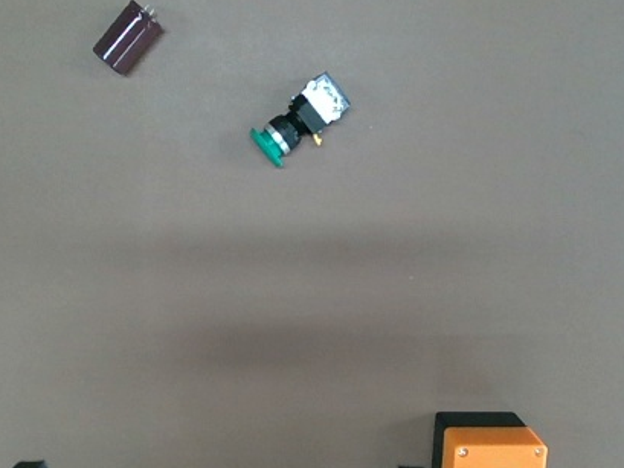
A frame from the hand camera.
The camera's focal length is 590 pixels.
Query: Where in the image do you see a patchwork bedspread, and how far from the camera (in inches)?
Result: I'd need a view that shows the patchwork bedspread, and this one doesn't.
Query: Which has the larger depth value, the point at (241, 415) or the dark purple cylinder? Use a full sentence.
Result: Checking the point at (241, 415) against the dark purple cylinder, the farther from the camera turns out to be the point at (241, 415).
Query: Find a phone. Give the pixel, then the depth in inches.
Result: I'd need a view that shows the phone, and this one doesn't.
